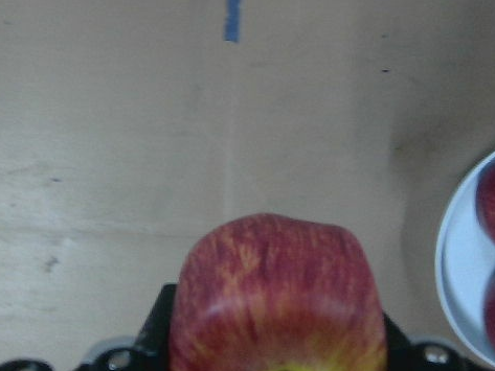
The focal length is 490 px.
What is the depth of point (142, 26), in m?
0.33
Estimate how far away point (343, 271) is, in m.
0.12
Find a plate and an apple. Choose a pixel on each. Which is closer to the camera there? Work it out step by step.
Plate: pixel (468, 257), depth ≈ 34.5 cm
Apple: pixel (277, 305), depth ≈ 11.5 cm
Compare the depths: 11.5 < 34.5
Closer to the camera: apple
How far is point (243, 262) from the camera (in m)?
0.12
